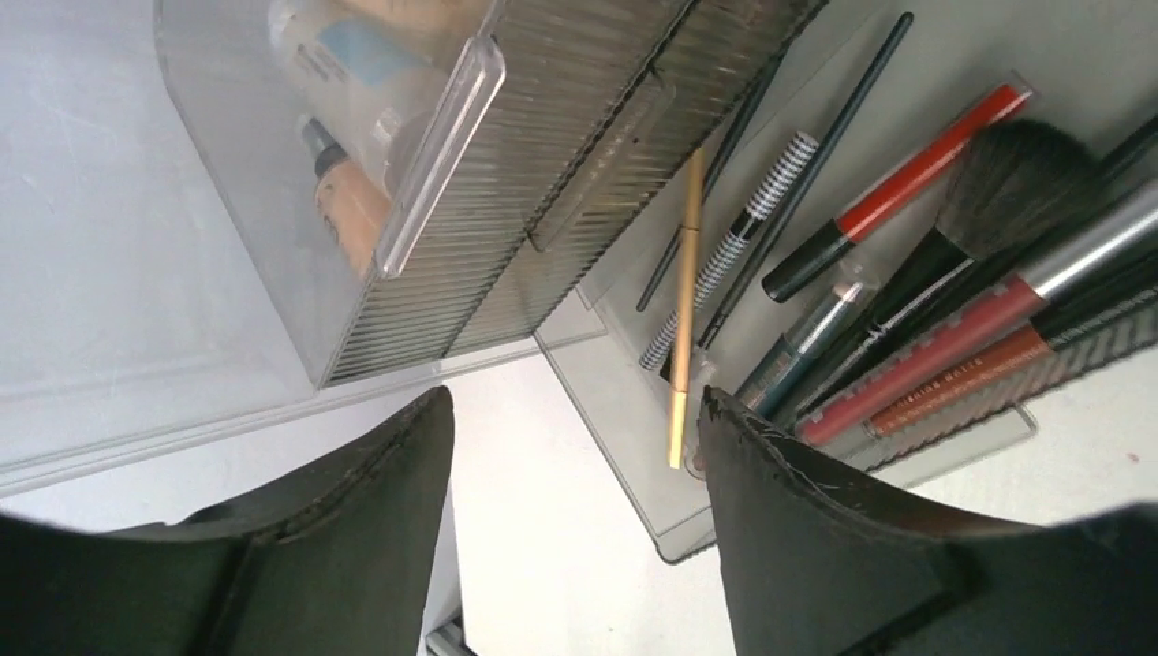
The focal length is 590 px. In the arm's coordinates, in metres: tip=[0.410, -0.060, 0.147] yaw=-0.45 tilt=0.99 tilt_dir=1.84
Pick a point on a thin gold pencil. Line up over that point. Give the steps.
Thin gold pencil: pixel (687, 302)
Where the gripper would land: (788, 332)
Gap right in the picture ≈ -0.048 m
Gap up in the picture ≈ 0.007 m
Picture right, in the arm's axes = (cos(yaw), sin(yaw)) = (cos(-0.45), sin(-0.45)) = (0.900, -0.435)
Picture up, in the arm's axes = (-sin(yaw), cos(yaw)) = (0.435, 0.900)
Move = gap right · picture right + gap up · picture up = -0.048 · (0.900, -0.435) + 0.007 · (0.435, 0.900) = (-0.040, 0.027) m
New position = tip + move = (0.410, -0.060) + (-0.040, 0.027) = (0.370, -0.033) m
Length of the move = √((-0.040)² + 0.027²) = 0.048 m
Lined up before the move (within 0.02 m)? 0.048 ≥ 0.02, so no
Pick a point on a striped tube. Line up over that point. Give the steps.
Striped tube: pixel (744, 233)
Where the gripper would land: (788, 332)
Gap right in the picture ≈ -0.023 m
Gap up in the picture ≈ 0.038 m
Picture right, in the arm's axes = (cos(yaw), sin(yaw)) = (cos(-0.45), sin(-0.45)) = (0.900, -0.435)
Picture up, in the arm's axes = (-sin(yaw), cos(yaw)) = (0.435, 0.900)
Move = gap right · picture right + gap up · picture up = -0.023 · (0.900, -0.435) + 0.038 · (0.435, 0.900) = (-0.004, 0.044) m
New position = tip + move = (0.410, -0.060) + (-0.004, 0.044) = (0.406, -0.016) m
Length of the move = √((-0.004)² + 0.044²) = 0.044 m
Lined up before the move (within 0.02 m)? 0.044 ≥ 0.02, so no
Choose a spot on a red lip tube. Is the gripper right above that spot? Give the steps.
Red lip tube: pixel (912, 175)
Where the gripper would land: (788, 332)
Gap right in the picture ≈ 0.040 m
Gap up in the picture ≈ 0.058 m
Picture right, in the arm's axes = (cos(yaw), sin(yaw)) = (cos(-0.45), sin(-0.45)) = (0.900, -0.435)
Picture up, in the arm's axes = (-sin(yaw), cos(yaw)) = (0.435, 0.900)
Move = gap right · picture right + gap up · picture up = 0.040 · (0.900, -0.435) + 0.058 · (0.435, 0.900) = (0.061, 0.035) m
New position = tip + move = (0.410, -0.060) + (0.061, 0.035) = (0.471, -0.025) m
Length of the move = √(0.061² + 0.035²) = 0.070 m
Lined up (within 0.02 m)? 0.070 ≥ 0.02, so no
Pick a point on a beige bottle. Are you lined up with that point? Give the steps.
Beige bottle: pixel (342, 198)
Where the gripper would land: (788, 332)
Gap right in the picture ≈ -0.103 m
Gap up in the picture ≈ 0.051 m
Picture right, in the arm's axes = (cos(yaw), sin(yaw)) = (cos(-0.45), sin(-0.45)) = (0.900, -0.435)
Picture up, in the arm's axes = (-sin(yaw), cos(yaw)) = (0.435, 0.900)
Move = gap right · picture right + gap up · picture up = -0.103 · (0.900, -0.435) + 0.051 · (0.435, 0.900) = (-0.071, 0.091) m
New position = tip + move = (0.410, -0.060) + (-0.071, 0.091) = (0.339, 0.031) m
Length of the move = √((-0.071)² + 0.091²) = 0.115 m
Lined up (within 0.02 m)? 0.115 ≥ 0.02, so no
